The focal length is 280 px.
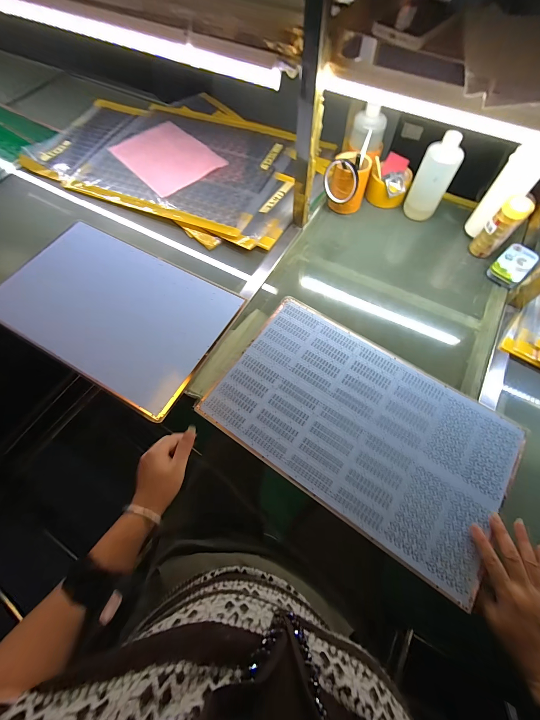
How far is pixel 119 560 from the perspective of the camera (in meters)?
0.345

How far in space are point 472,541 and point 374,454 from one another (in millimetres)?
175

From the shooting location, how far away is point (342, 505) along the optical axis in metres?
0.430

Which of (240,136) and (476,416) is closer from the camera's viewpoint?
(476,416)

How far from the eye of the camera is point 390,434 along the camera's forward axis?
475mm

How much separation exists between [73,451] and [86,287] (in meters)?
0.679

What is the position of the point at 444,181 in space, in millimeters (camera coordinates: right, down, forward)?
(365, -371, 589)

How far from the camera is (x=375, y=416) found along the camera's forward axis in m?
0.490

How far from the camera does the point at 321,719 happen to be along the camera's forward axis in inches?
7.14

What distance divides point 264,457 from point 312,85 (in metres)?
0.598

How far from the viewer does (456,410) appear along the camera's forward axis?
0.487m

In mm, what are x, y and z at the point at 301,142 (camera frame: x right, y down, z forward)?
(58, -396, 523)

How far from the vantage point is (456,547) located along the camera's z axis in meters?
0.402

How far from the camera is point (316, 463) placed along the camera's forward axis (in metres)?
0.457

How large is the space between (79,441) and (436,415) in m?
1.138

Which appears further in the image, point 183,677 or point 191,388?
point 191,388

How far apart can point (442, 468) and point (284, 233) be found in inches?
22.67

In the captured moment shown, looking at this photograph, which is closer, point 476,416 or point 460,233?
point 476,416

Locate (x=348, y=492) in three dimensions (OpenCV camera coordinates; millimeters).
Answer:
(124, 209, 437)

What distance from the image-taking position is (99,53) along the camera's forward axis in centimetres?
92.3

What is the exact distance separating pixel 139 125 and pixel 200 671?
1179 millimetres

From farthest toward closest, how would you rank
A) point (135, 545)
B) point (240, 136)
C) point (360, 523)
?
point (240, 136) → point (360, 523) → point (135, 545)

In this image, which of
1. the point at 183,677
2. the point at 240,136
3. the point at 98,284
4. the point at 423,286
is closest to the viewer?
the point at 183,677
